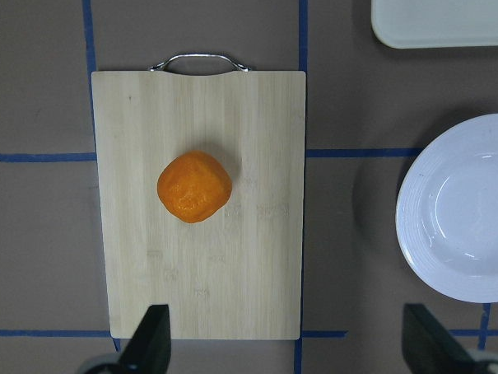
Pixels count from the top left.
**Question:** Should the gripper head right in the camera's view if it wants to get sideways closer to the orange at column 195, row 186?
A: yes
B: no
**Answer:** B

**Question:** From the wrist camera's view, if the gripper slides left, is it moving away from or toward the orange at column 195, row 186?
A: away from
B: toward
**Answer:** B

